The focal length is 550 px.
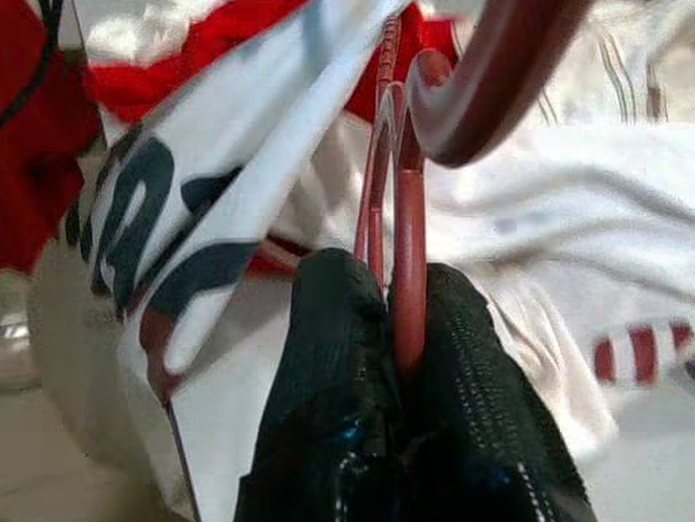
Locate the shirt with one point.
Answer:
(251,169)

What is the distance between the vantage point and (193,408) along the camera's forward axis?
0.798 ft

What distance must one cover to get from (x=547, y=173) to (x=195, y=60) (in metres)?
0.30

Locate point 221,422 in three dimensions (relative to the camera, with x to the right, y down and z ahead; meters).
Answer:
(-0.055, 0.071, 0.242)

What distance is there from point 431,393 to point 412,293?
0.01 meters

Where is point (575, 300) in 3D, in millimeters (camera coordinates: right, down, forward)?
(111, 19, 268)

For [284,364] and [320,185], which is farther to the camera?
[320,185]

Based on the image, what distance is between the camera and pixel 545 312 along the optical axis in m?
0.25

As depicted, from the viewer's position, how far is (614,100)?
0.33 meters

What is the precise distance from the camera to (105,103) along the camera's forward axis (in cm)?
42.2

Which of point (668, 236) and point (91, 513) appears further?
point (91, 513)

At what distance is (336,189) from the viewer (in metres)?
0.27

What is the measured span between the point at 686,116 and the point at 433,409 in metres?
0.35

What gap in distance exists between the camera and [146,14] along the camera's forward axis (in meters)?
0.50

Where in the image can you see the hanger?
(401, 182)

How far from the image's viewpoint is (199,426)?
9.41 inches

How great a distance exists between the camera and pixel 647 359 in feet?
0.86

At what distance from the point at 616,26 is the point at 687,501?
0.28 metres

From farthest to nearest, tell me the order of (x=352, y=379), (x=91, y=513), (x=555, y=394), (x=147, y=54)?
(x=91, y=513) → (x=147, y=54) → (x=555, y=394) → (x=352, y=379)
